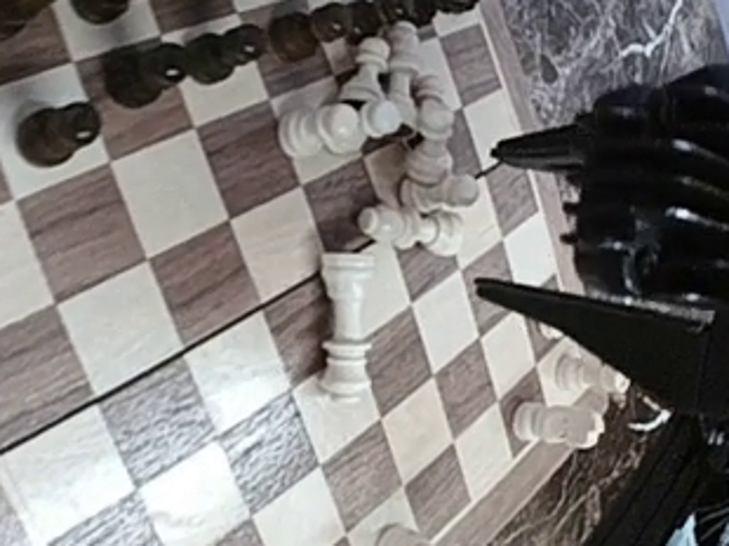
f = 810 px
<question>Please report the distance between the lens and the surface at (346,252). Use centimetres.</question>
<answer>27.3</answer>
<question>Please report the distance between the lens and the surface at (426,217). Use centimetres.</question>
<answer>28.8</answer>
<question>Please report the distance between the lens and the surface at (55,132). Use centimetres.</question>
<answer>18.2</answer>
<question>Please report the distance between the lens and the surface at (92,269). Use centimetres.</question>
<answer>21.0</answer>
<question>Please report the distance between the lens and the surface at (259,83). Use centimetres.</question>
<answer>25.0</answer>
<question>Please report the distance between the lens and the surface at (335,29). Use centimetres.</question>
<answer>24.0</answer>
